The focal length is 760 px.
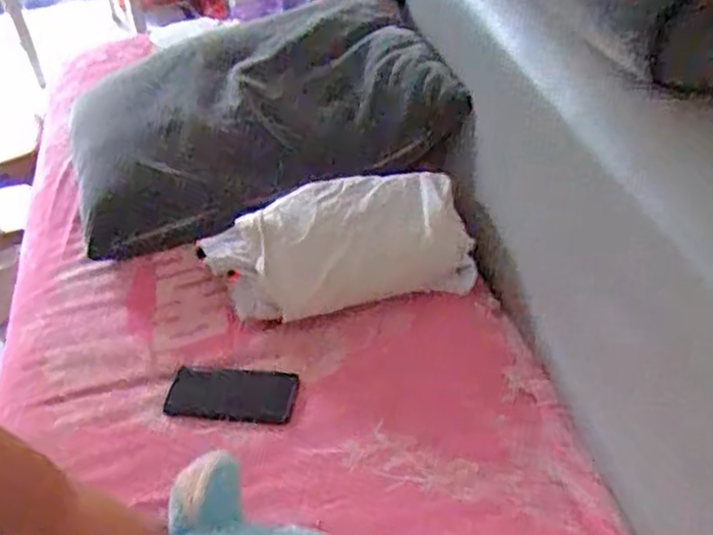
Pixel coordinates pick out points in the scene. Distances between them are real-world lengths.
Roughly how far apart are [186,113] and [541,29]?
0.567 metres

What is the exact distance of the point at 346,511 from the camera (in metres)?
0.809

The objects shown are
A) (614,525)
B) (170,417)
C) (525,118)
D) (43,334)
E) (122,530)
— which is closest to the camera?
(122,530)

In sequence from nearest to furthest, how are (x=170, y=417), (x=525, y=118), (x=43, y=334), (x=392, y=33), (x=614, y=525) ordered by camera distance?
(x=614, y=525)
(x=170, y=417)
(x=43, y=334)
(x=525, y=118)
(x=392, y=33)

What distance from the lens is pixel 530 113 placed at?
1.115m

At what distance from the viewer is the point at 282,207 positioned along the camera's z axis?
101.9 cm

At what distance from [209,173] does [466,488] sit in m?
0.621

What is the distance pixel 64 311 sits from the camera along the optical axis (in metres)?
1.045

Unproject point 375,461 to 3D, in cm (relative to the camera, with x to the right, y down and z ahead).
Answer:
(2.1, 21.8, 85.5)

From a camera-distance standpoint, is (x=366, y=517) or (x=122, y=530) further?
(x=366, y=517)

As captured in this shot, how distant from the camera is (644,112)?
3.335 ft

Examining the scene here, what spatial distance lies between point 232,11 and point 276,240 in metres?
0.884

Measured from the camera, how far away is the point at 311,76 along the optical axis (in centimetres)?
129.1

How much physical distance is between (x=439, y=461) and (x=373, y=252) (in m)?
0.303

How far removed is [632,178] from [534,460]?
1.593 feet

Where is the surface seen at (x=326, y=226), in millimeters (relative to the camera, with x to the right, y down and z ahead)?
(-41, -56, 1026)

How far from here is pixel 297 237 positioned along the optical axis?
1013 mm

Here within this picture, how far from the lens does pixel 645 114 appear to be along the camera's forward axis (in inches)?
40.03

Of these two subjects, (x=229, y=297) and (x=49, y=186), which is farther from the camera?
(x=49, y=186)

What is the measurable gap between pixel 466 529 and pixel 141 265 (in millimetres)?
586

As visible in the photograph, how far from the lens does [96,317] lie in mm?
1037

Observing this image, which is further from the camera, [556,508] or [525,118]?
[525,118]

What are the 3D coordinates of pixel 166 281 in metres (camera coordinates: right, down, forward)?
(-0.269, 0.019, 1.065)
